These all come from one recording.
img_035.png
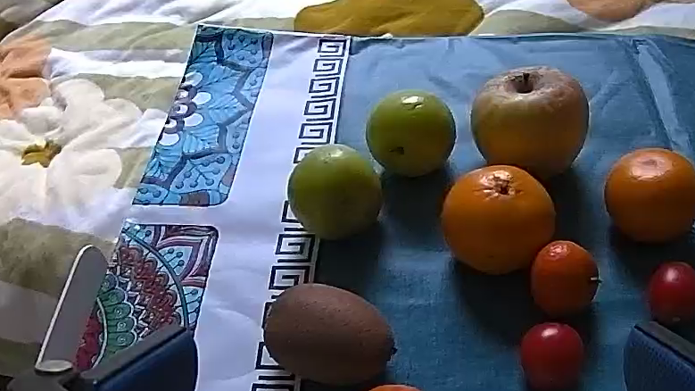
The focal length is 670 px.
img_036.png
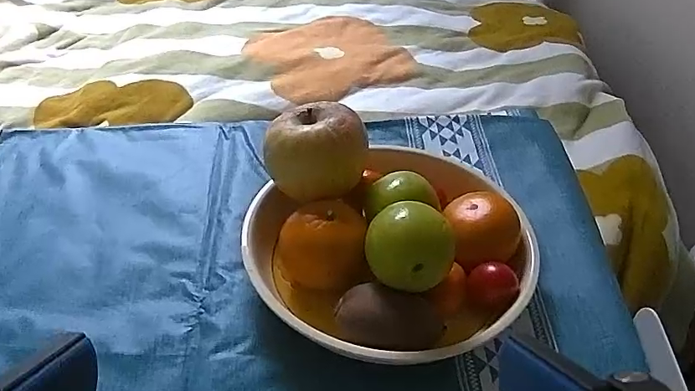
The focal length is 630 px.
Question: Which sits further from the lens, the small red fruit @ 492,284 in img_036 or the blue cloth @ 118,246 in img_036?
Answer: the blue cloth

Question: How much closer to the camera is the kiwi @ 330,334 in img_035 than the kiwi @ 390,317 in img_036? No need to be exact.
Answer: 5 cm

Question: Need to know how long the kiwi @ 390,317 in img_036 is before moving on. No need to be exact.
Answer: around 6 cm

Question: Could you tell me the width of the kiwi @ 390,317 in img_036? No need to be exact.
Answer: around 3 cm

